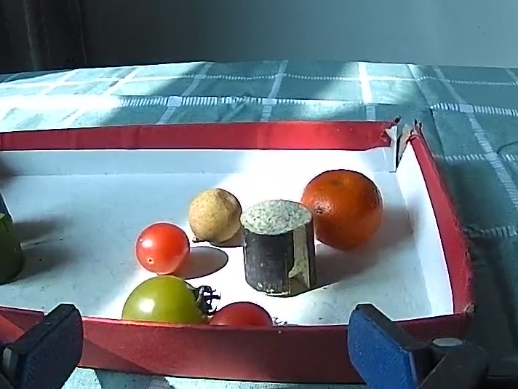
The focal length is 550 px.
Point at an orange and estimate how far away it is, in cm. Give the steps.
Pixel: (345, 202)
Endpoints: (330, 170), (360, 246)
Size in pixels = √((360 − 330)² + (246 − 170)²) = 82 px
Actual size ≈ 4.1 cm
Distance from the camera = focal length × actual size / size in pixels = 550 × 4.1 / 82 = 27.5 cm
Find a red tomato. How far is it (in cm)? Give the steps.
Pixel: (163, 245)
Endpoints: (143, 267), (181, 229)
Size in pixels = √((181 − 143)² + (267 − 229)²) = 54 px
Actual size ≈ 2.6 cm
Distance from the camera = focal length × actual size / size in pixels = 550 × 2.6 / 54 = 26.5 cm
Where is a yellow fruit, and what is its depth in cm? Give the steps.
Pixel: (215, 212)
Endpoints: (215, 188), (215, 242)
Size in pixels = 242 − 188 = 54 px
Actual size ≈ 2.9 cm
Distance from the camera = focal length × actual size / size in pixels = 550 × 2.9 / 54 = 29.5 cm
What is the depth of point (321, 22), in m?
1.10
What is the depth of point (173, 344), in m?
0.19
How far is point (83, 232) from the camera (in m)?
0.31
